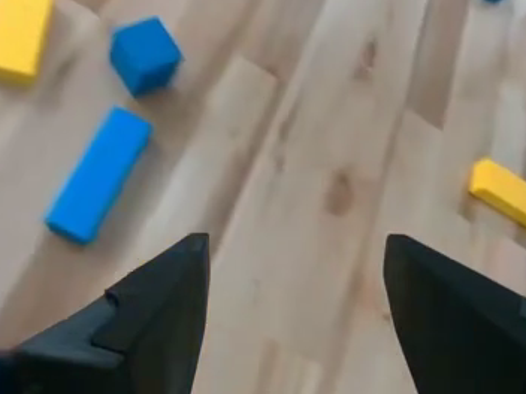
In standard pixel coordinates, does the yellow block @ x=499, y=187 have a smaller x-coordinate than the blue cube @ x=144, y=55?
no

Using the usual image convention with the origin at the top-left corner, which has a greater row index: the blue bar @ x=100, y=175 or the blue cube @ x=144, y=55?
the blue bar

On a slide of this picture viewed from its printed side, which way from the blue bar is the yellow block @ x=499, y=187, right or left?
right

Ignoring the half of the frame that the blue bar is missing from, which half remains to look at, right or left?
left

